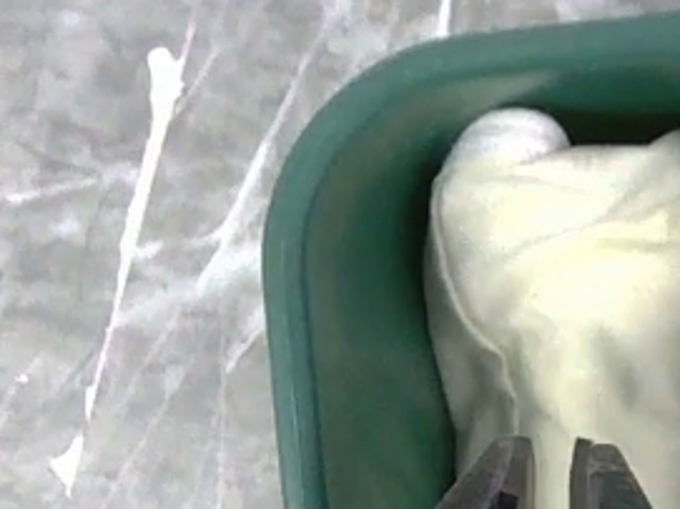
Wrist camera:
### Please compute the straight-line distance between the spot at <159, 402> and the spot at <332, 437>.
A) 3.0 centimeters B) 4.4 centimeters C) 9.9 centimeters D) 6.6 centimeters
C

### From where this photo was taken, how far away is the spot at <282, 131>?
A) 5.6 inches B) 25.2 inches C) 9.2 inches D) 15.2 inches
C

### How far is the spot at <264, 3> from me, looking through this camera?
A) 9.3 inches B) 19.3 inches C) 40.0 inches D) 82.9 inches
A

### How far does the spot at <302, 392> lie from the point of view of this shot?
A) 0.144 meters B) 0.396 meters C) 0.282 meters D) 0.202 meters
A

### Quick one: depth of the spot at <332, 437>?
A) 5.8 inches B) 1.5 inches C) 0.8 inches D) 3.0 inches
A

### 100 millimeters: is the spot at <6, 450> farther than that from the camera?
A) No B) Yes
B

